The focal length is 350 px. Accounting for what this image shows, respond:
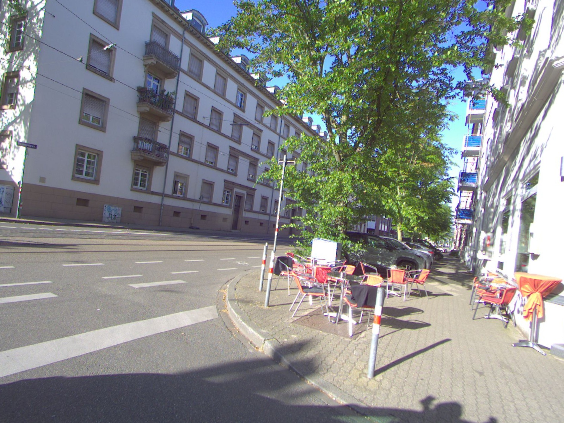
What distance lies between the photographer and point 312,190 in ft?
36.5

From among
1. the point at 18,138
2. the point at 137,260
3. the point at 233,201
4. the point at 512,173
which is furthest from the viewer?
the point at 233,201

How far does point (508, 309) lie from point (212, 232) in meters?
24.2

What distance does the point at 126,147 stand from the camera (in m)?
23.0

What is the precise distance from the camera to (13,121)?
18240mm

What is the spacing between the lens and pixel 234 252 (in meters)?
15.6

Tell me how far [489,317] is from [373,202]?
371cm

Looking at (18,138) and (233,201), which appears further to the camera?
(233,201)

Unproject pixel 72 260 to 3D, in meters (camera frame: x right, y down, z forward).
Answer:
(-5.07, 1.14, 8.15)

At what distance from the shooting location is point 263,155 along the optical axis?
39.7 m

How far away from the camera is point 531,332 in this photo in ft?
19.3

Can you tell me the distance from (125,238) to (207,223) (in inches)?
646

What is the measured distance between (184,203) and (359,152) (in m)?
20.8

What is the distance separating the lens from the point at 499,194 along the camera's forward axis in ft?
44.2

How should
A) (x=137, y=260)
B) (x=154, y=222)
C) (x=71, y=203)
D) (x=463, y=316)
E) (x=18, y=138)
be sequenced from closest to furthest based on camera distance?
(x=463, y=316) < (x=137, y=260) < (x=18, y=138) < (x=71, y=203) < (x=154, y=222)

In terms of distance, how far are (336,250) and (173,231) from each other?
59.0 feet

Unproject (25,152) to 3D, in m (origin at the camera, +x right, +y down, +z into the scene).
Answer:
(-13.32, -2.96, 17.56)

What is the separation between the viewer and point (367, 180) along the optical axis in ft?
34.9

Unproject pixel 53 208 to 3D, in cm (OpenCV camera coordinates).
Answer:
(-1282, -18, 1892)

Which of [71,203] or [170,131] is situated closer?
[71,203]

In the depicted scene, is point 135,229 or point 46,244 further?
point 135,229

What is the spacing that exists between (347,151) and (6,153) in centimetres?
1916

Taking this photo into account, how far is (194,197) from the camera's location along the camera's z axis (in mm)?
29628
